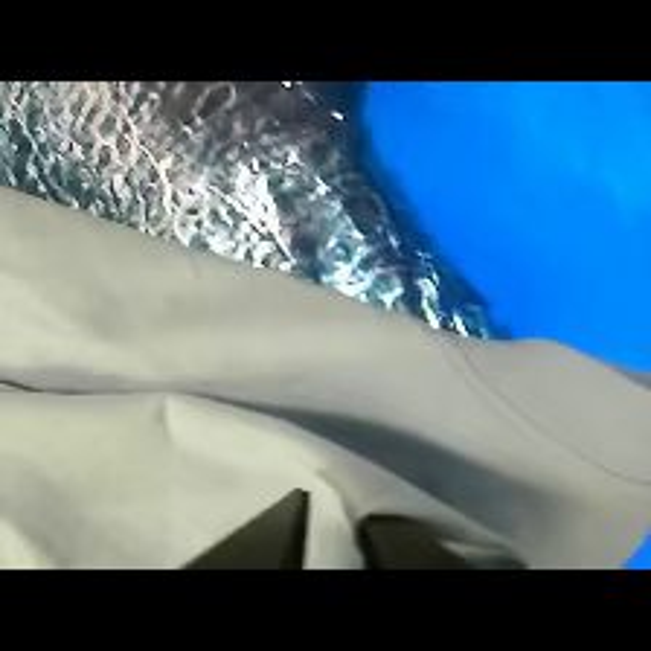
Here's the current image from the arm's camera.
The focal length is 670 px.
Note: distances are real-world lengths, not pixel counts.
Going straight from point (x=108, y=140) to point (x=129, y=440) covers 11.0 cm.
From the viewpoint of this photo, point (x=582, y=527) is 18.5 cm away.
The z-distance from the camera to point (x=108, y=140) is 24.4 cm.
The distance separating point (x=411, y=140) and point (x=539, y=210) is roughly 4.5 cm.
The camera sees point (x=411, y=140) at a depth of 21.3 cm.
The distance between the lens and point (x=539, y=210) is 20.1 cm.
